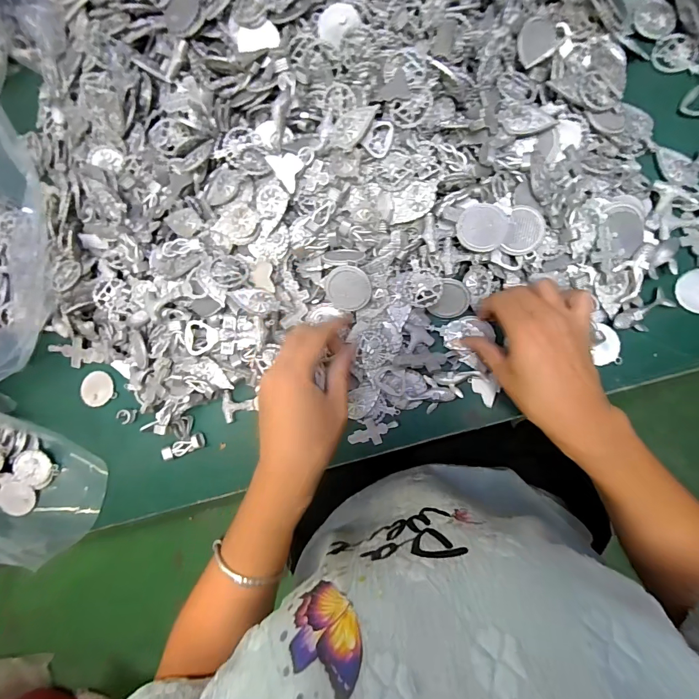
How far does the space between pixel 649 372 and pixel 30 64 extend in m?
0.741

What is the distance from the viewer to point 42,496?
42.5 centimetres

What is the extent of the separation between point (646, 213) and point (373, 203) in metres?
0.235

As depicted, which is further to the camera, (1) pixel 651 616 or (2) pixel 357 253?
(2) pixel 357 253

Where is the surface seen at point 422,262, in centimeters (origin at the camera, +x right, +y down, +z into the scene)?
(6.4, -7.7, 34.5)

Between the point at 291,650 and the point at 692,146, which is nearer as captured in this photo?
the point at 291,650

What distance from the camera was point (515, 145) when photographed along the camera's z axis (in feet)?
1.107

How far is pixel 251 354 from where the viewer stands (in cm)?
35.7

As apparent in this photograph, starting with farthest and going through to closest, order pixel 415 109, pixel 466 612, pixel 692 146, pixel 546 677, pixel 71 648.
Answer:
pixel 71 648
pixel 692 146
pixel 415 109
pixel 466 612
pixel 546 677

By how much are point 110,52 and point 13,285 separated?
252 mm

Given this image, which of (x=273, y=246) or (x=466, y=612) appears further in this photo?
(x=273, y=246)

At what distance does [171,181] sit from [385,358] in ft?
0.861

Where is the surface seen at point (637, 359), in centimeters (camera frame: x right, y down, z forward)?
(24.8, 0.8, 33.7)

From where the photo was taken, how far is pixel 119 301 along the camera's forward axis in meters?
0.398

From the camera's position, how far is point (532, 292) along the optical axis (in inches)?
12.00

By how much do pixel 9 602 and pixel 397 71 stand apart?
1680mm

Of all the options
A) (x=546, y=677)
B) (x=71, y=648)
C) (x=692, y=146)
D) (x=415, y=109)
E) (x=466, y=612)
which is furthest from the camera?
(x=71, y=648)

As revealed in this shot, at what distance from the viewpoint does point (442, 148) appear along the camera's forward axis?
0.333 meters

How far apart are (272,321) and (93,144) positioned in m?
0.244

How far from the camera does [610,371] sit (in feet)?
1.112

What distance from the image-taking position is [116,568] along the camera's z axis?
3.982 feet

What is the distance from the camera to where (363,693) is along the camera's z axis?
17.0 centimetres

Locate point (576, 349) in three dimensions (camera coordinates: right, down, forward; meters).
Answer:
(0.160, 0.000, 0.275)
